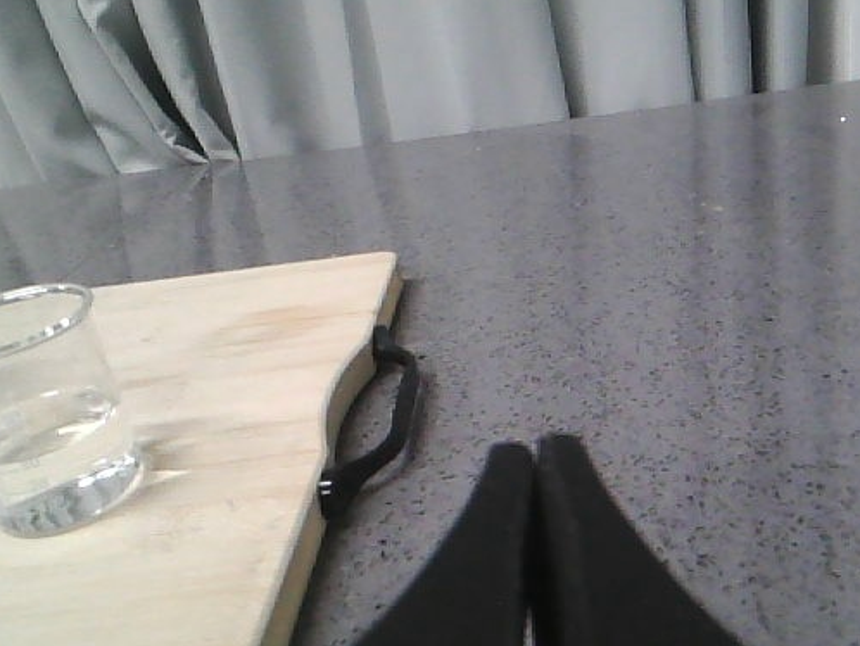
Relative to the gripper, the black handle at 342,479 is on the left.
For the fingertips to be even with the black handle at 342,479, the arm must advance 12.8 centimetres.
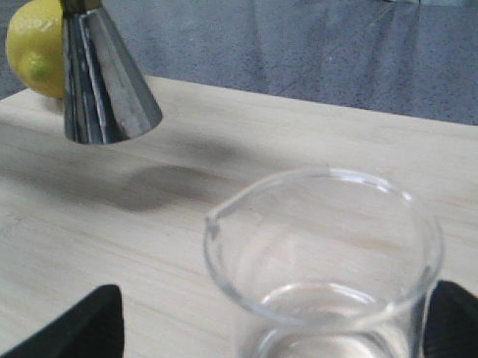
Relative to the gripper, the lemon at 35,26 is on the left.
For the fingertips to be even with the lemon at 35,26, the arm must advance 20.0 centimetres.
